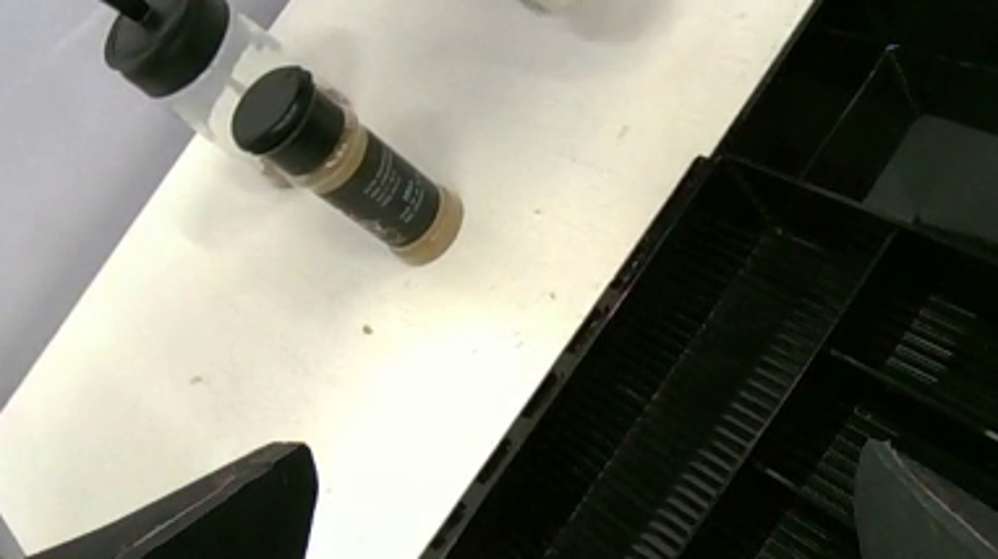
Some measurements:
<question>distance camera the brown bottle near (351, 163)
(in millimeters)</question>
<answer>431</answer>
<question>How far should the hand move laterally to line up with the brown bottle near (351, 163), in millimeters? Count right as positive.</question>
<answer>-111</answer>
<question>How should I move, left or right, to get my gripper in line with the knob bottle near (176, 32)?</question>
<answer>left</answer>
